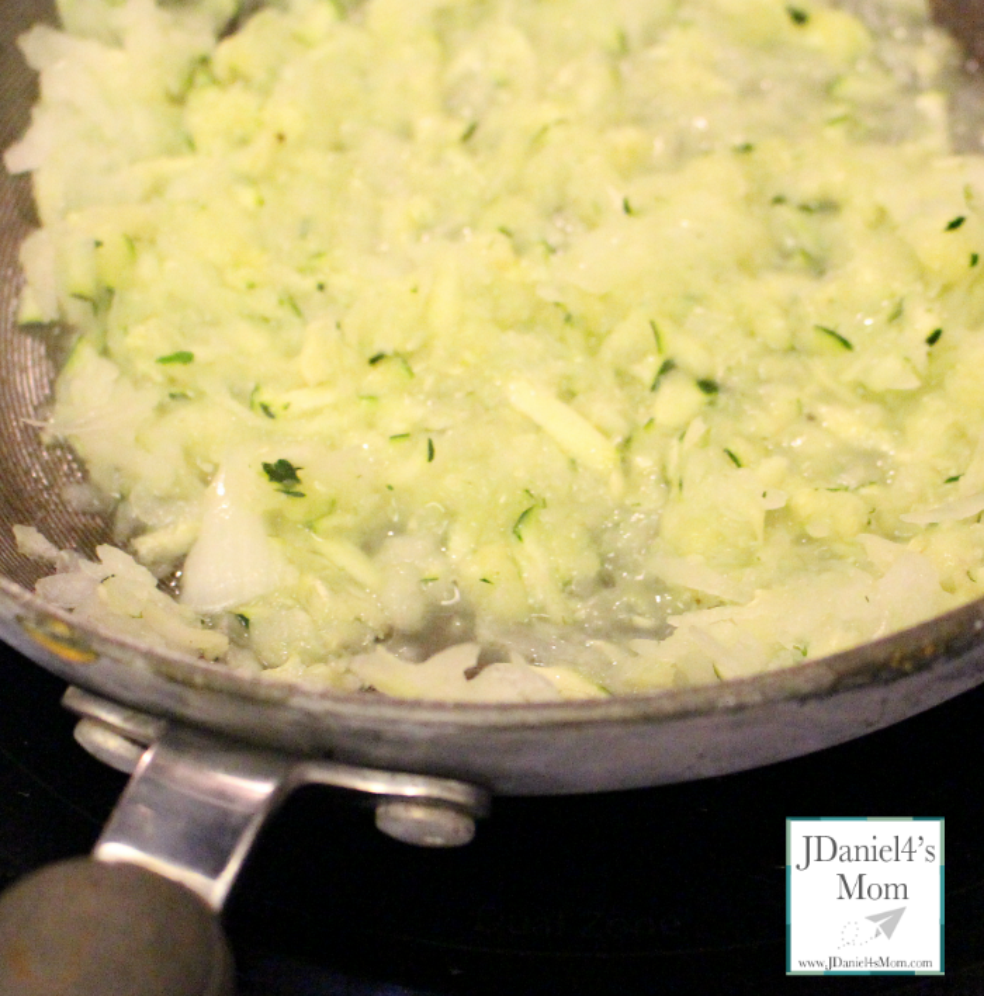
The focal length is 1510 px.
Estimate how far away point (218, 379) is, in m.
0.297
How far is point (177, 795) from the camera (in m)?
0.205
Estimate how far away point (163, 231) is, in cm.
31.5
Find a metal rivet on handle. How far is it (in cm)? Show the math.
Position in the image: (425, 823)
Opposite edges: (376, 815), (474, 832)
Size in the image = sqrt((474 - 376)**2 + (832 - 815)**2) = 99 px
True size ~ 1.4 cm
Depth = focal length * true size / size in the image = 1510 * 1.4 / 99 = 21.4 cm
